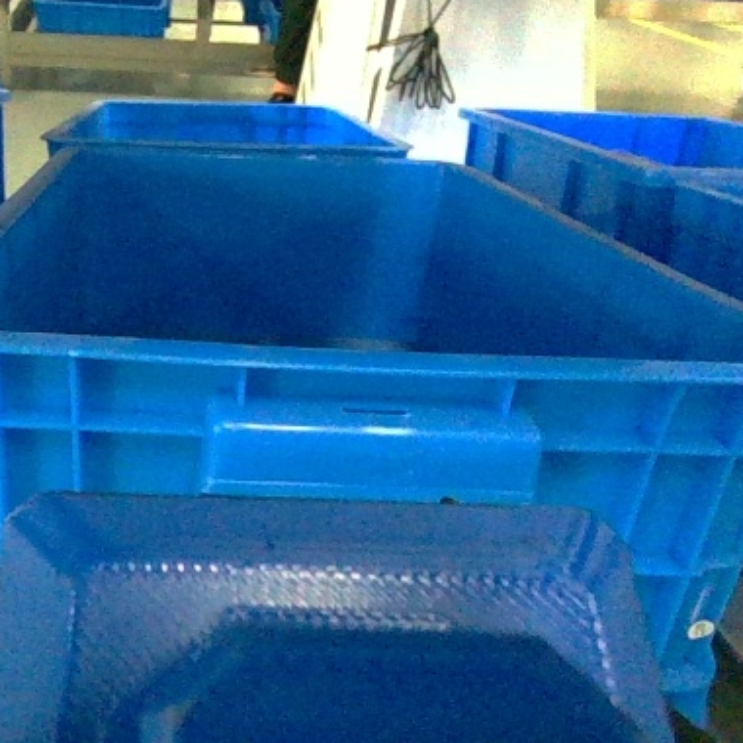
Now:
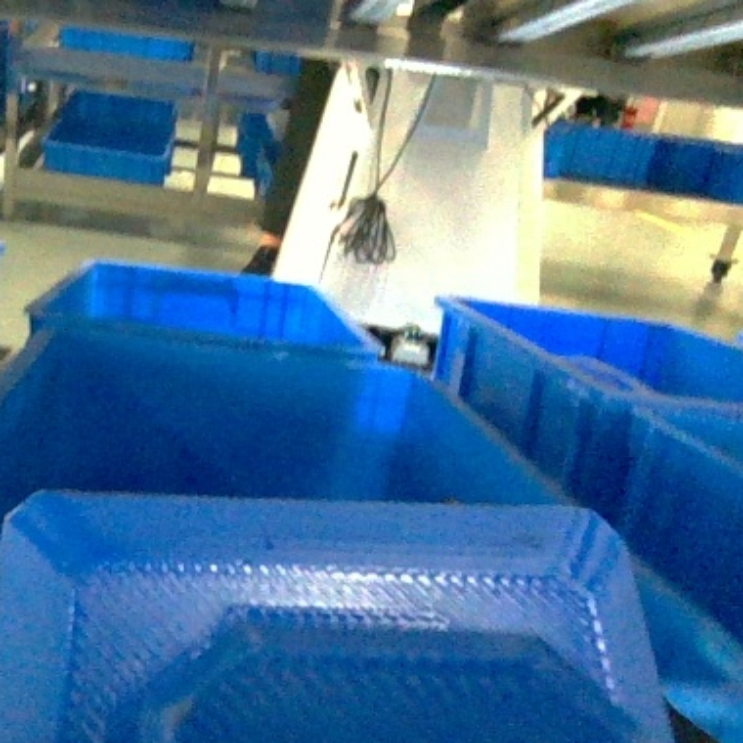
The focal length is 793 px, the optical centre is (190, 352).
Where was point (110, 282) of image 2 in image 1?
[122, 120]
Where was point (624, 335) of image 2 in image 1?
[658, 133]
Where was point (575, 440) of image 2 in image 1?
[616, 216]
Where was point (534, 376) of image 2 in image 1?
[570, 165]
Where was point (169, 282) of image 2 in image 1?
[182, 116]
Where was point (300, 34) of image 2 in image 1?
out of view
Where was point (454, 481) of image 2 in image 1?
[495, 259]
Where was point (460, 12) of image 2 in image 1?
out of view
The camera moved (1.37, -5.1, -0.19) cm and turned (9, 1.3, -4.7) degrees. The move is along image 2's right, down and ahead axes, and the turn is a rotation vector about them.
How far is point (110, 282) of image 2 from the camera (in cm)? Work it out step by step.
In image 1: (122, 120)
Lens distortion: small
With the camera's turn undone = (122, 120) rotated by (-9, -1.3, 4.7) degrees = (120, 245)
Disparity in y = 245 - 282 = -37 px
Pixels from centre = 245 - 352 = -107 px
Depth = (focal length * move down - pixels from centre * move ahead) / disparity = (793 * (-5.1) - (-107) * (-0.19)) / (-37) = (-4044.3 - 20.33) / (-37) = -4064.63 / (-37) = 109.9 cm
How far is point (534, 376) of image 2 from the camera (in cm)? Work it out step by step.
In image 1: (570, 165)
Lens distortion: small
With the camera's turn undone = (570, 165) rotated by (-9, -1.3, 4.7) degrees = (549, 324)
Disparity in y = 324 - 376 = -52 px
Pixels from centre = 324 - 352 = -28 px
Depth = (focal length * move down - pixels from centre * move ahead) / disparity = (793 * (-5.1) - (-28) * (-0.19)) / (-52) = (-4044.3 - 5.32) / (-52) = -4049.62 / (-52) = 77.9 cm
